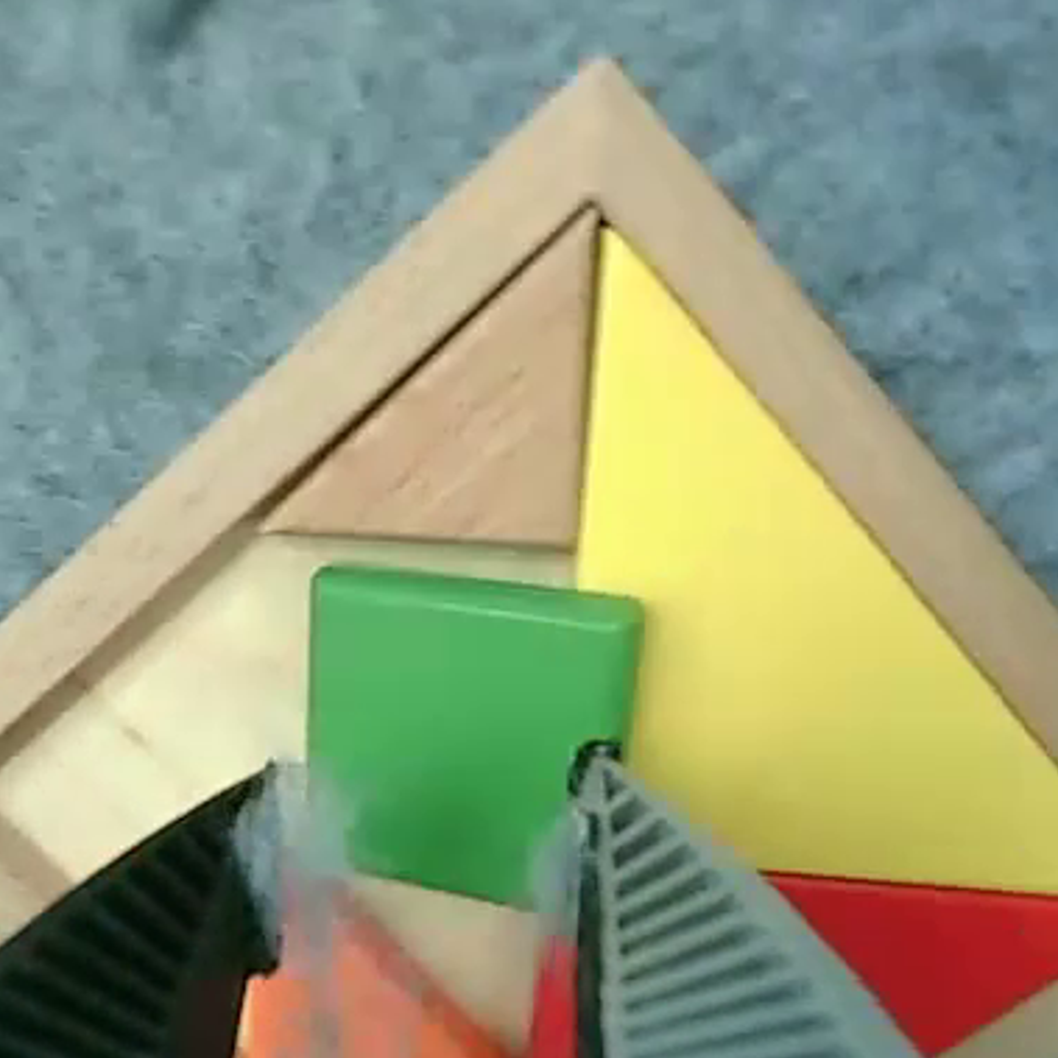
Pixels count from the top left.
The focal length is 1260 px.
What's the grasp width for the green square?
roughly 0.030 m
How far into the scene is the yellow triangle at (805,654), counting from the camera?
roughly 0.136 m
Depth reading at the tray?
roughly 0.138 m
